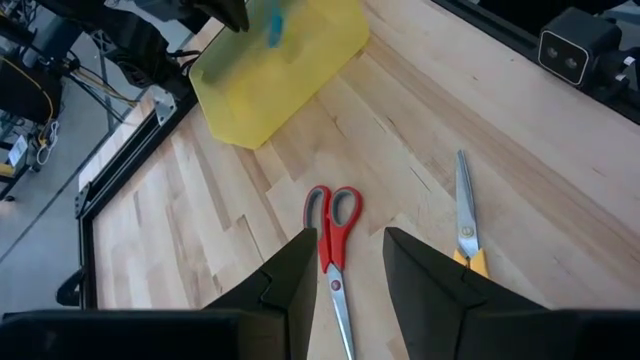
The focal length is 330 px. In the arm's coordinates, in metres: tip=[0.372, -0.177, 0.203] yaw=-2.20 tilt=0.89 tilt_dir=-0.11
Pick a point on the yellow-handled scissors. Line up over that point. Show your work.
Yellow-handled scissors: pixel (470, 256)
Going straight down, the gripper lands at: (464, 286)
Gap right in the image ≈ 0.010 m
Gap up in the image ≈ 0.024 m
Image right, in the arm's axes = (cos(yaw), sin(yaw)) = (cos(-2.20), sin(-2.20)) = (-0.589, -0.808)
Image up, in the arm's axes = (-sin(yaw), cos(yaw)) = (0.808, -0.589)
Move = gap right · image right + gap up · image up = 0.010 · (-0.589, -0.808) + 0.024 · (0.808, -0.589) = (0.014, -0.022) m
New position = tip + move = (0.372, -0.177) + (0.014, -0.022) = (0.386, -0.199) m
Length of the move = √(0.014² + (-0.022)²) = 0.026 m
Lined up to begin with (within 0.02 m)? 0.026 ≥ 0.02, so no
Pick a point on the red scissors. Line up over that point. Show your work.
Red scissors: pixel (334, 230)
Going straight down, the gripper lands at: (464, 286)
Gap right in the image ≈ -0.124 m
Gap up in the image ≈ 0.065 m
Image right, in the arm's axes = (cos(yaw), sin(yaw)) = (cos(-2.20), sin(-2.20)) = (-0.589, -0.808)
Image up, in the arm's axes = (-sin(yaw), cos(yaw)) = (0.808, -0.589)
Move = gap right · image right + gap up · image up = -0.124 · (-0.589, -0.808) + 0.065 · (0.808, -0.589) = (0.126, 0.062) m
New position = tip + move = (0.372, -0.177) + (0.126, 0.062) = (0.498, -0.115) m
Length of the move = √(0.126² + 0.062²) = 0.140 m
Lined up to begin with (within 0.02 m)? 0.140 ≥ 0.02, so no
